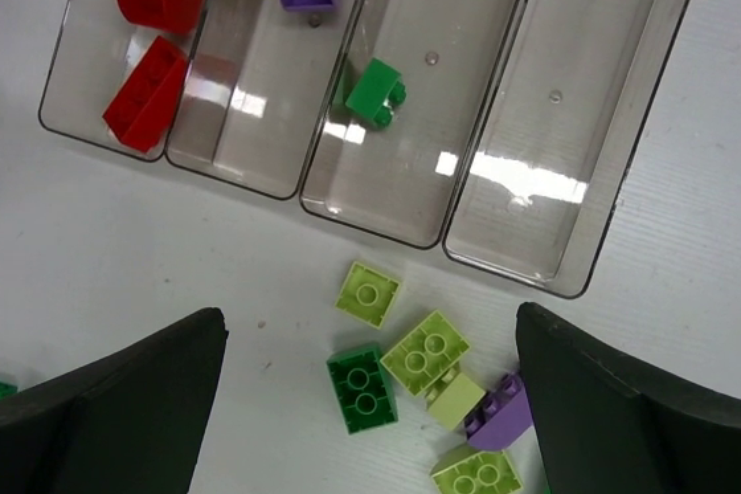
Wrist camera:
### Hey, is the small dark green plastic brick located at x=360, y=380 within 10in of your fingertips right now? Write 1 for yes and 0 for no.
1

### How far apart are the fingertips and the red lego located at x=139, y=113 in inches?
9.3in

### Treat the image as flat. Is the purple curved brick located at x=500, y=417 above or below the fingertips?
Below

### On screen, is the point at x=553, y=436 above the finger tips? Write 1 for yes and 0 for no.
0

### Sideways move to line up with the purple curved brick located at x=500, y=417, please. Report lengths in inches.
Right 2.8in

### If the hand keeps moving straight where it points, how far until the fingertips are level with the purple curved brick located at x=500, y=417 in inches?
1.5in

